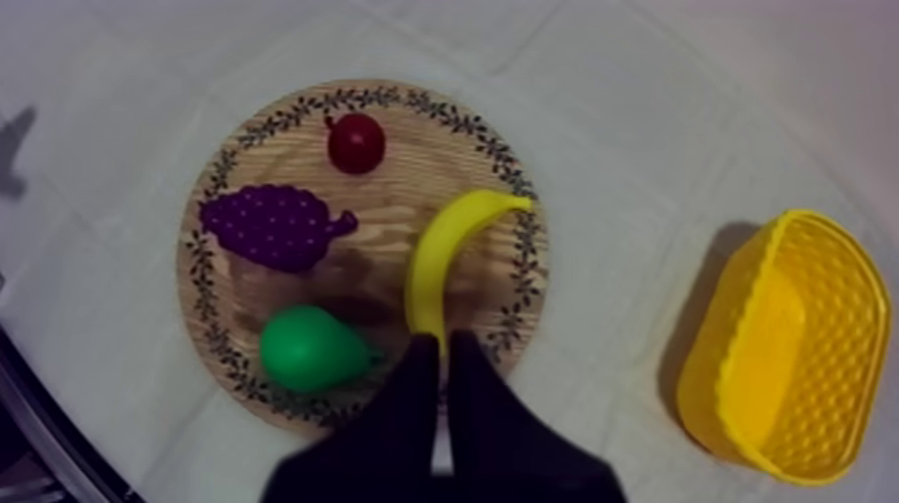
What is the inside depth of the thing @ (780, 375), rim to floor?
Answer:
105 millimetres
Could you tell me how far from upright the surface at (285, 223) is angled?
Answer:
83°
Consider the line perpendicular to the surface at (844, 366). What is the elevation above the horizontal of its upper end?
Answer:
16°
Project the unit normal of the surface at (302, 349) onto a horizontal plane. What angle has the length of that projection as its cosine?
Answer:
79°
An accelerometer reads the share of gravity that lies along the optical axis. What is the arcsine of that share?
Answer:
75°
